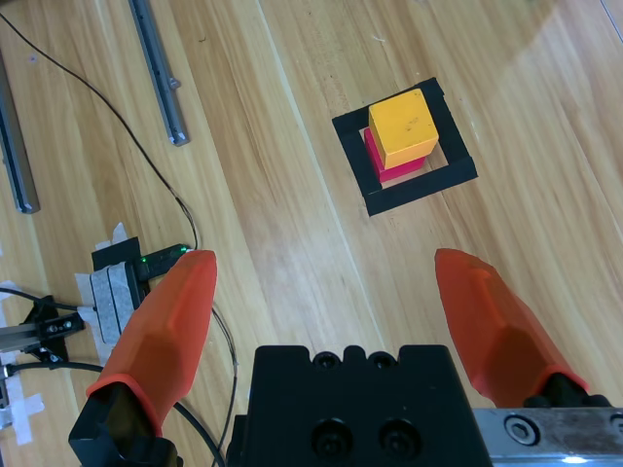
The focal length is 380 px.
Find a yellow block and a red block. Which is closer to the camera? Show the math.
Yellow block: pixel (408, 126), depth ≈ 27.3 cm
Red block: pixel (387, 175), depth ≈ 33.5 cm
Depths: 27.3 < 33.5
Closer to the camera: yellow block
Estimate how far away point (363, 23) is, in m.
0.369
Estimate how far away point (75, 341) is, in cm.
39.3
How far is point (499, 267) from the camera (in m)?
0.328
